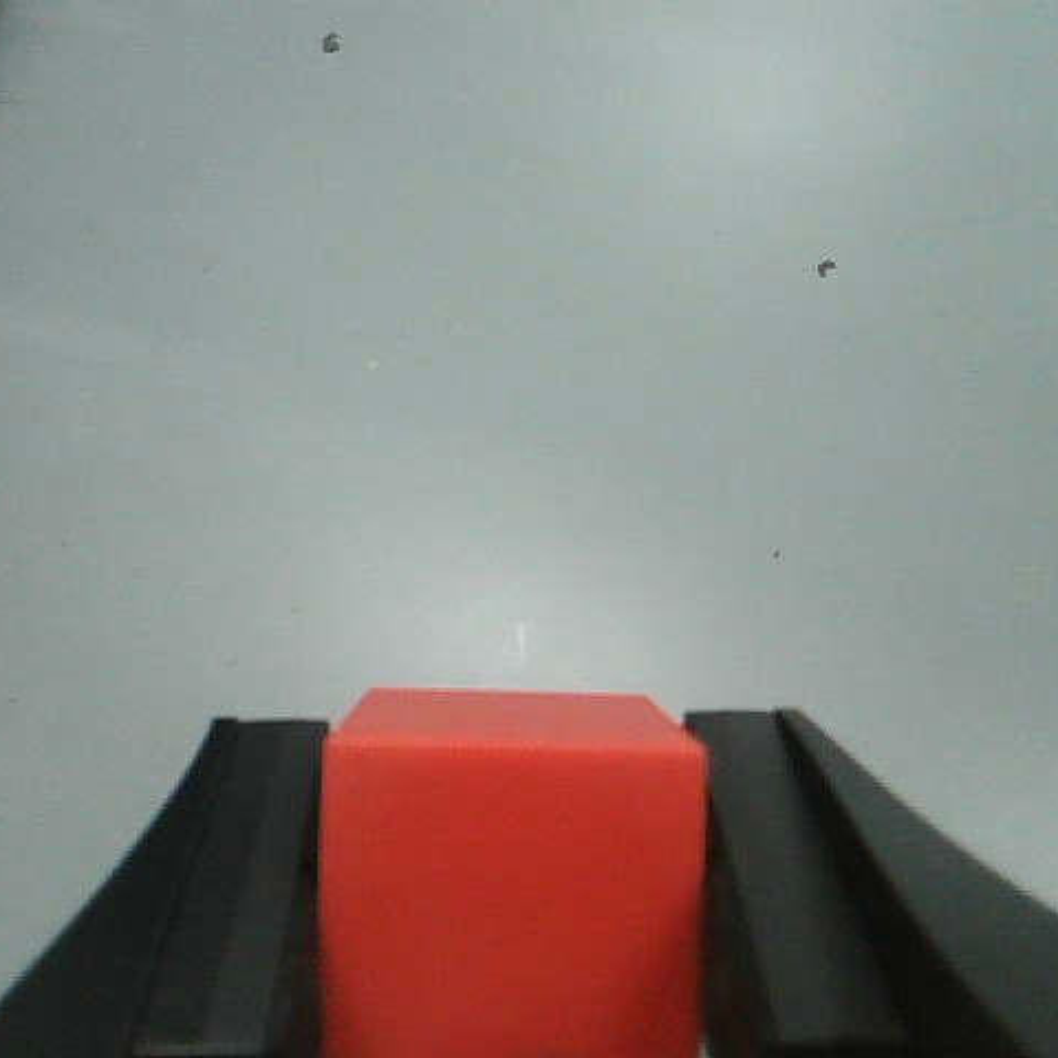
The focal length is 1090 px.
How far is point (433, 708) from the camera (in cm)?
10.1
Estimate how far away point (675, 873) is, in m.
0.089
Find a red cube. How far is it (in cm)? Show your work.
Position in the image: (514, 836)
Edges: (320, 873), (702, 873)
Span in pixels = 702 - 320 = 382 px
Real span: about 3.1 cm
Depth = focal length * real span / span in pixels = 1090 * 3.1 / 382 = 8.8 cm
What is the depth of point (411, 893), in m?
0.089
